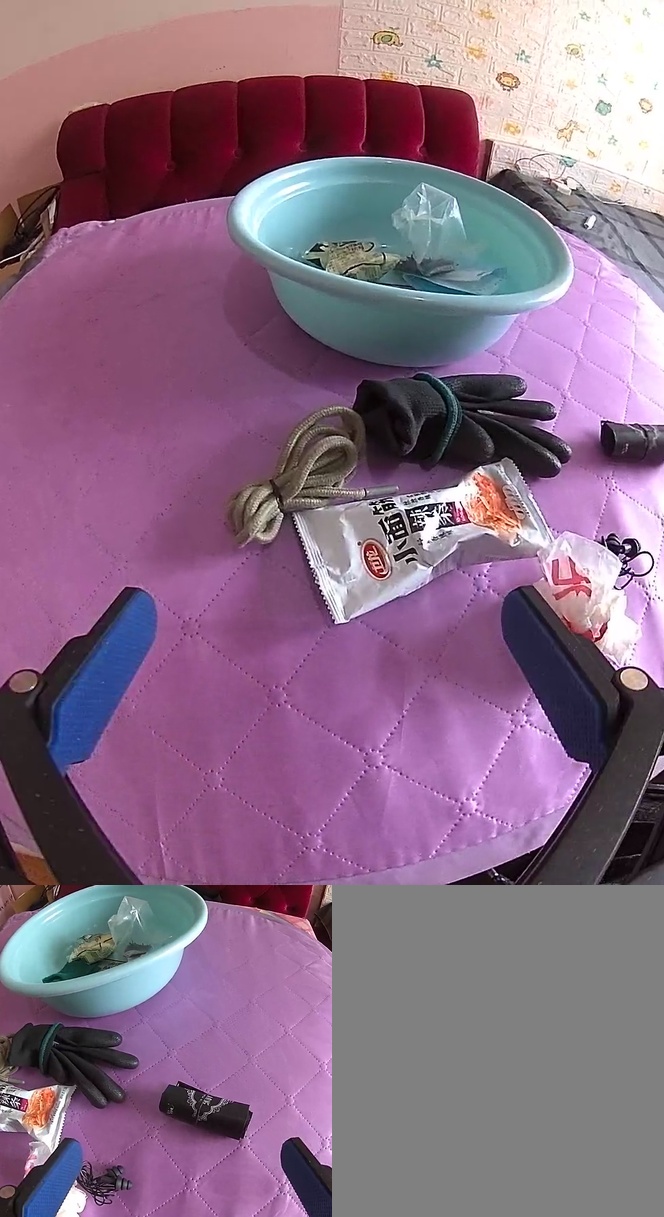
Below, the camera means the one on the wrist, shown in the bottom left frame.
Operator: Tell me the actual length of the black folded roll at (207, 1112). Give it in inches.
Robot: ~3 inches
Operator: Would you mind estimating how wide the black folded roll at (207, 1112) is, in inches?
Robot: ~1 inch
Operator: Find which of the light blue basin at (94, 1002) and the crumpled white-and-red bag at (68, 1214) lies farther from the camera.
Robot: the light blue basin
Operator: Can you tell me which is farther away, the purple quilted table at (266, 1033) or the silver snack packet at (23, 1108)?
Robot: the purple quilted table
